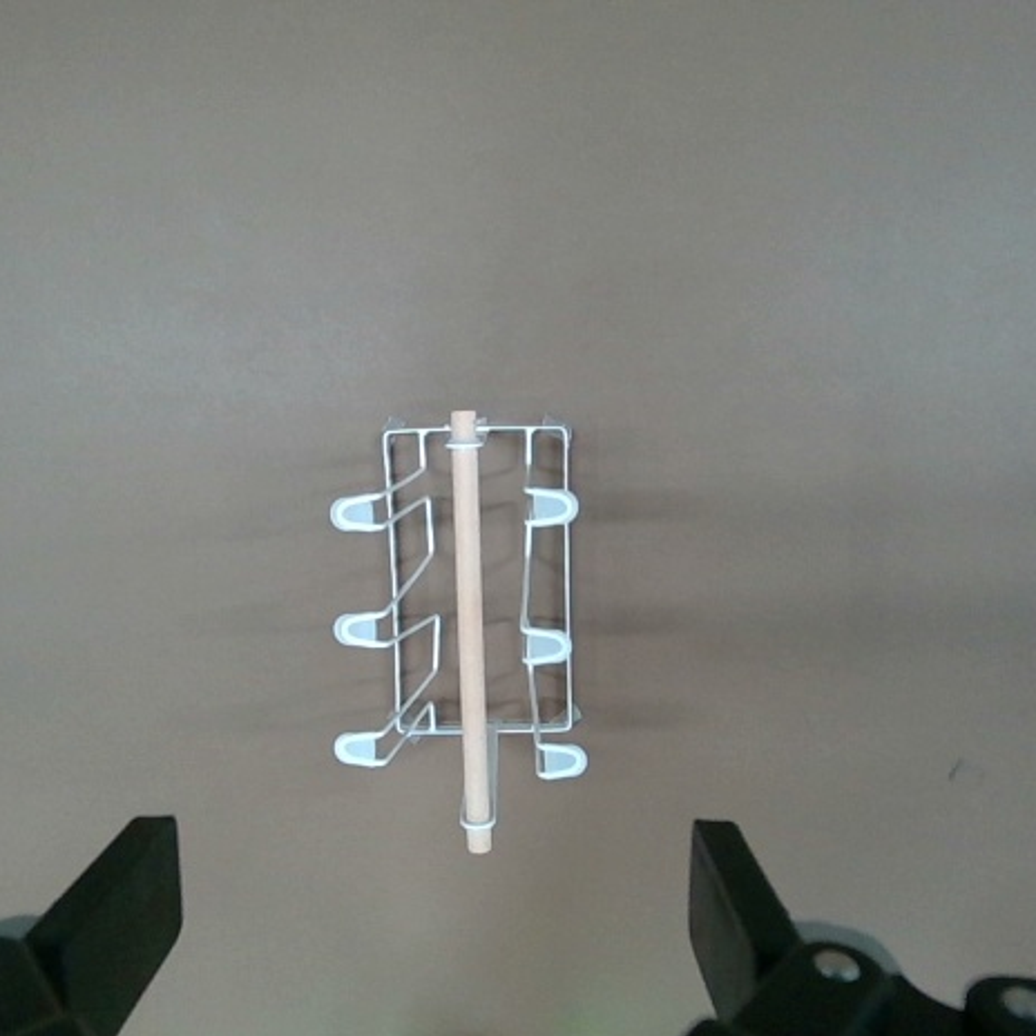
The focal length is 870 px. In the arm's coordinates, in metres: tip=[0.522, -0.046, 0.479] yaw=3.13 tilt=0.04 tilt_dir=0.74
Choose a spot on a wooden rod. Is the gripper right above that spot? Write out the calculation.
Wooden rod: at (465, 423)
Going straight down, the gripper lands at: (497, 552)
Gap right in the picture ≈ -0.011 m
Gap up in the picture ≈ 0.092 m
Picture right, in the arm's axes = (cos(yaw), sin(yaw)) = (cos(3.13), sin(3.13)) = (-1.000, 0.012)
Picture up, in the arm's axes = (-sin(yaw), cos(yaw)) = (-0.012, -1.000)
Move = gap right * picture right + gap up * picture up = -0.011 * (-1.000, 0.012) + 0.092 * (-0.012, -1.000) = (0.010, -0.092) m
New position = tip + move = (0.522, -0.046) + (0.010, -0.092) = (0.532, -0.138) m
Length of the move = sqrt(0.010^2 + (-0.092)^2) = 0.093 m
Lined up (within 0.02 m)? 0.093 >= 0.02, so no
